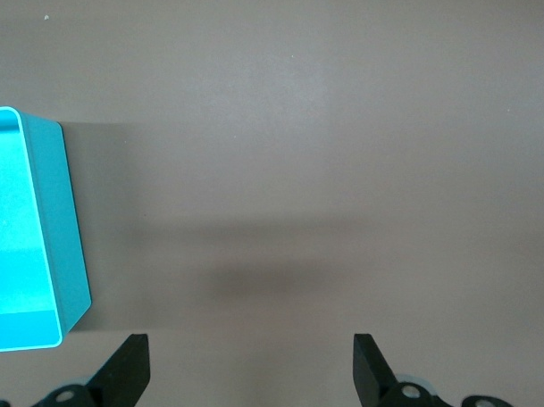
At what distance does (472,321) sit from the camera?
0.59 metres

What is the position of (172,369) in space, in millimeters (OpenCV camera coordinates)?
(-173, 292, 598)

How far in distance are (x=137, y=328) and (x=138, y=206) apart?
213 millimetres

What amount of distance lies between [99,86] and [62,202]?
0.593ft

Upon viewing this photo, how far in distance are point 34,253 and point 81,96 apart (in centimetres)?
26.5

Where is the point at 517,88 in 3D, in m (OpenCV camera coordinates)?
(0.378, -0.177, 0.529)

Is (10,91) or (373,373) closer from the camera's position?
(373,373)

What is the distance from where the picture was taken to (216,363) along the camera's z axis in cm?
59.8

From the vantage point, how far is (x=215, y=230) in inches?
21.97

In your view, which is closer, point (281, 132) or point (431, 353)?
point (281, 132)

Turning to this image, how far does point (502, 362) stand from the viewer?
0.61 metres

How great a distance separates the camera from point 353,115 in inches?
20.93

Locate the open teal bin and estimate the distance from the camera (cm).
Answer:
[62, 232], 49.9 cm

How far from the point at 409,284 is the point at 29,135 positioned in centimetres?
60.1

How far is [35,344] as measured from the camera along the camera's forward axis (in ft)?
1.60

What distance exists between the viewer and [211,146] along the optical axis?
0.54 meters

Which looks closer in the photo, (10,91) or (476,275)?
(10,91)

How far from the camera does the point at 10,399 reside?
0.60 meters
